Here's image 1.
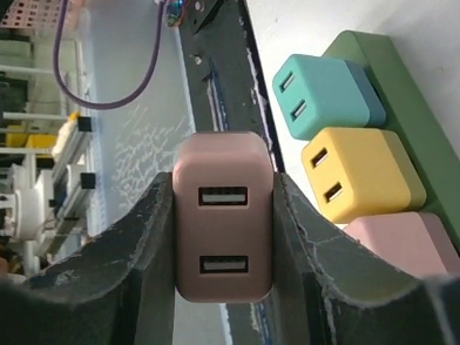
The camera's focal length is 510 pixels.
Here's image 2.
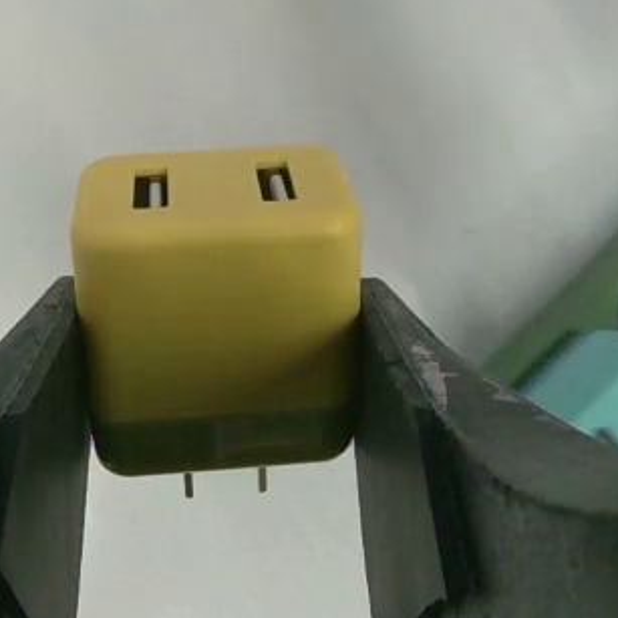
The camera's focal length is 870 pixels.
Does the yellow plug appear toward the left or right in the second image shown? left
